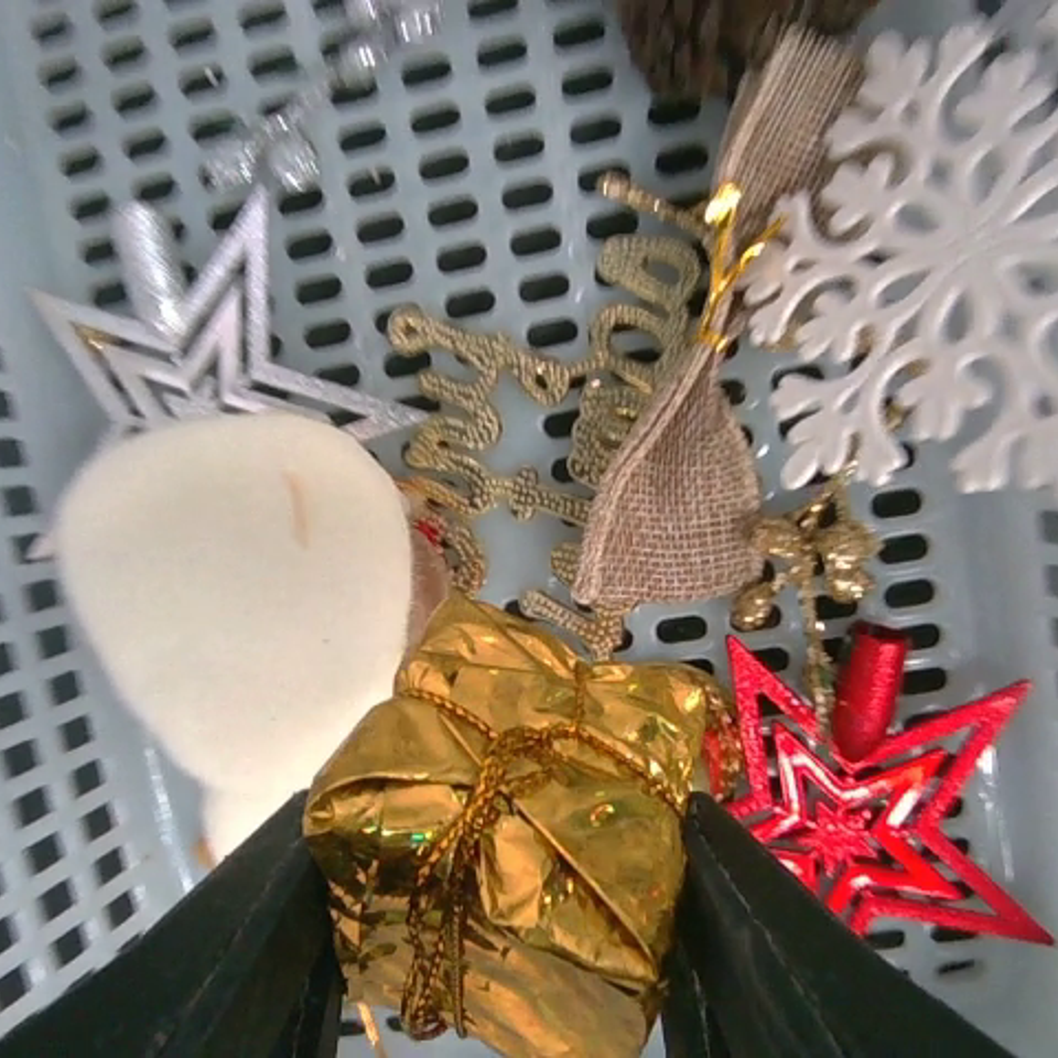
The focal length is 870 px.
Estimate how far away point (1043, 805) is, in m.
0.171
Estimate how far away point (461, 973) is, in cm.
7.9
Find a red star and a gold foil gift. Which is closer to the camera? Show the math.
Red star: pixel (867, 843), depth ≈ 17.9 cm
Gold foil gift: pixel (490, 825), depth ≈ 7.6 cm
Comparison: 7.6 < 17.9
Closer to the camera: gold foil gift
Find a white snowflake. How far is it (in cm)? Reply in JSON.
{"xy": [1010, 203], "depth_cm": 12.5}
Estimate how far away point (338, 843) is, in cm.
7.7
